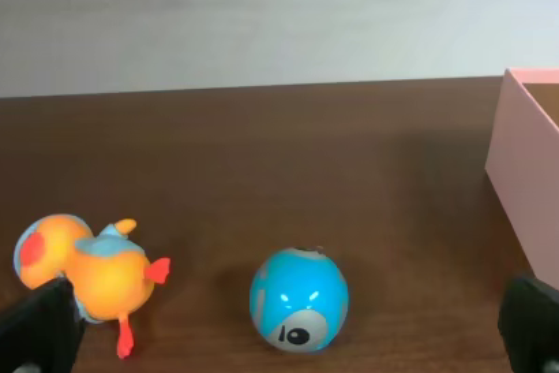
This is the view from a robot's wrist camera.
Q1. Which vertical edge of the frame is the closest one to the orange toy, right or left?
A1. left

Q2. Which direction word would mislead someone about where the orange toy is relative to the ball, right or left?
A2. right

